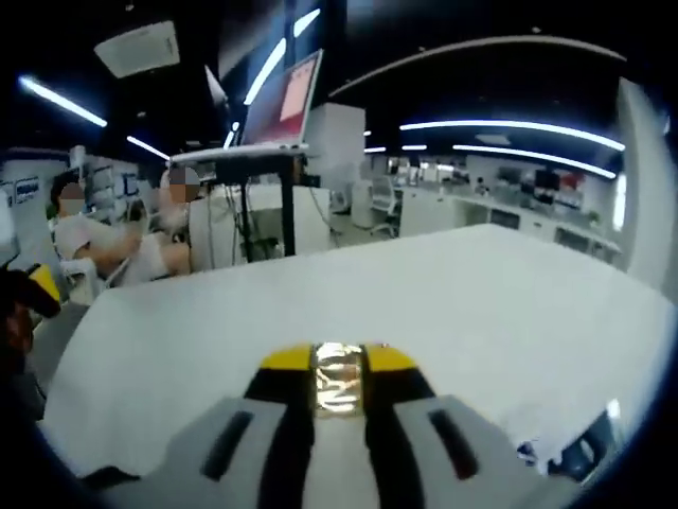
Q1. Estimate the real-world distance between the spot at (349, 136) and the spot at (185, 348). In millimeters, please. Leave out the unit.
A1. 4849

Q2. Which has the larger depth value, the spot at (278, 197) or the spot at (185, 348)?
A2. spot at (278, 197)

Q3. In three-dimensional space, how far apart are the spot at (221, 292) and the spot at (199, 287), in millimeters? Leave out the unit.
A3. 39

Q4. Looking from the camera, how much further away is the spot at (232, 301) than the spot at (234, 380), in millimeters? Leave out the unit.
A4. 98

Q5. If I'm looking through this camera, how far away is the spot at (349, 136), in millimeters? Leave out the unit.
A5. 4272

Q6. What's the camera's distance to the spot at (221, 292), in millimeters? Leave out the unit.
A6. 244

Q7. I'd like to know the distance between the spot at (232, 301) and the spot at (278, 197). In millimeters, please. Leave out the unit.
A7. 1672

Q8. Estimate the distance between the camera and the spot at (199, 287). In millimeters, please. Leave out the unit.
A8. 248

